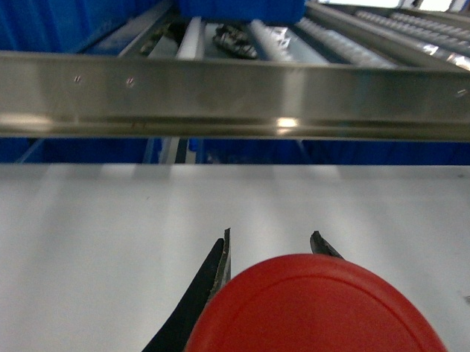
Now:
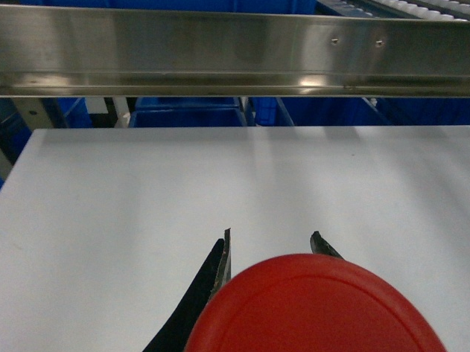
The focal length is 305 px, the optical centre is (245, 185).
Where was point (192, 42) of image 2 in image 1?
out of view
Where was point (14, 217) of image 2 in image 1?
out of view
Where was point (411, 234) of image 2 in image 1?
[166, 294]
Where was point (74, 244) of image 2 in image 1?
out of view
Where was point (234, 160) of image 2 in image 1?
[23, 202]
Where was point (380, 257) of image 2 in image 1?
[111, 321]
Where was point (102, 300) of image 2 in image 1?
out of view
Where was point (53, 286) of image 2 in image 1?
out of view
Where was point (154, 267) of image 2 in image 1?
out of view
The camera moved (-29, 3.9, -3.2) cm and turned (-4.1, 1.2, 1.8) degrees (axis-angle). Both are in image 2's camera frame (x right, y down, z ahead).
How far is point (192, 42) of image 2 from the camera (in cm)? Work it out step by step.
In image 1: out of view, so can't triangulate
Depth ≈ 33.7 cm
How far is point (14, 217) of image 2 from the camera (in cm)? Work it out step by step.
In image 1: out of view, so can't triangulate
Depth ≈ 34.9 cm
